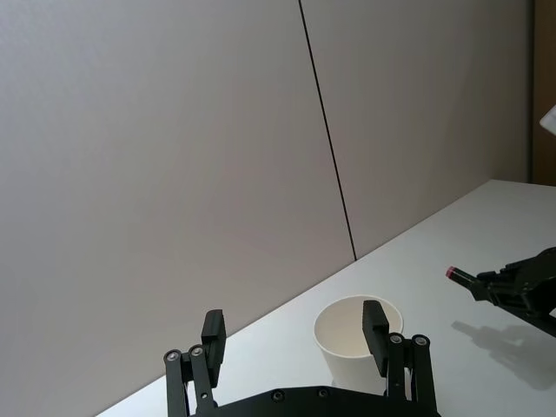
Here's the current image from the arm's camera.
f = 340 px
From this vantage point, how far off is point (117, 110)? 0.402 m
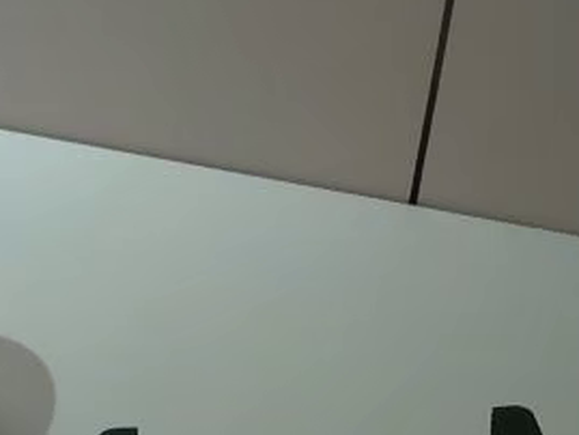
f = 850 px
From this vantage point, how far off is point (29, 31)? 0.483 m
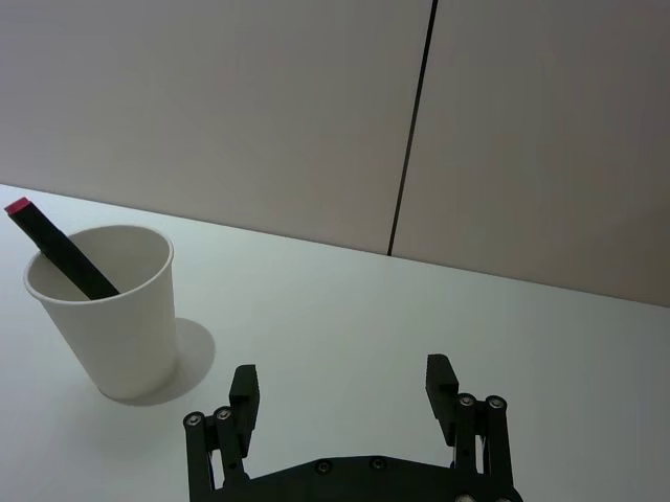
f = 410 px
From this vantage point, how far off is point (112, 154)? 0.498 m
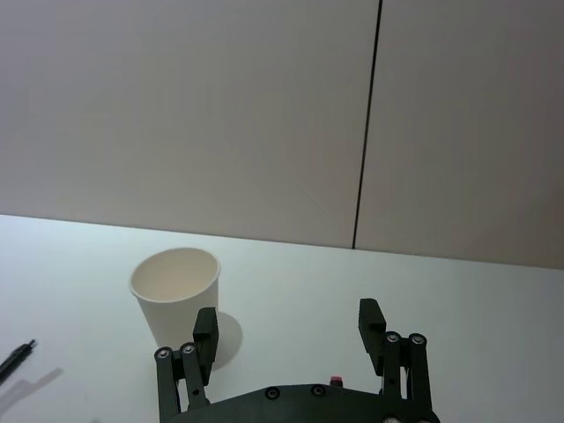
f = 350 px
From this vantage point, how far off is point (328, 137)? 0.486 m
